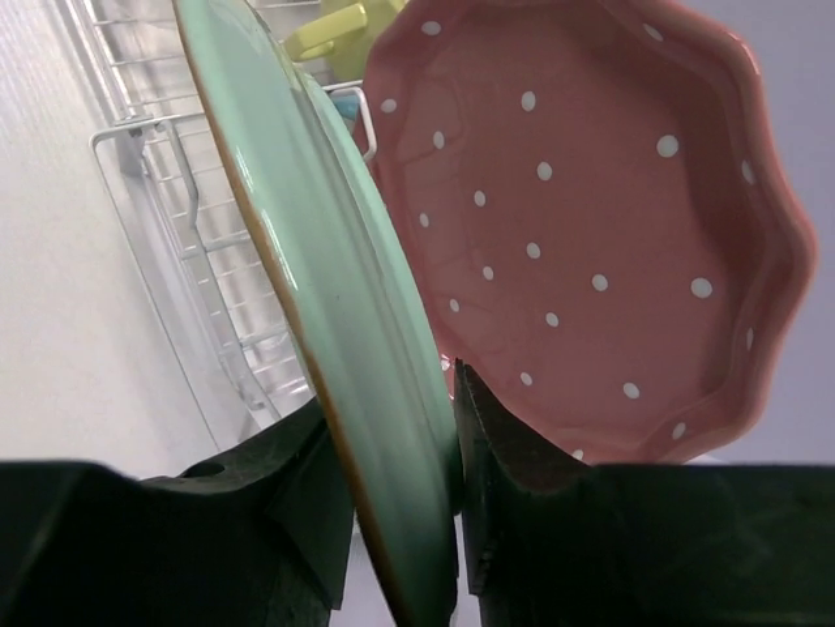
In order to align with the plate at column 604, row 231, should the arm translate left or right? The answer is right.
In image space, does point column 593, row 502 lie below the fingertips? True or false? True.
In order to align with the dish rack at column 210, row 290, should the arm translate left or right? The answer is left.
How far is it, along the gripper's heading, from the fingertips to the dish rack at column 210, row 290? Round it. 21 cm forward.
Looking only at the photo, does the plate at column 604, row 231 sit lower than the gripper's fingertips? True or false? False.
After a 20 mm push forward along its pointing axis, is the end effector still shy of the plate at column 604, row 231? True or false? True
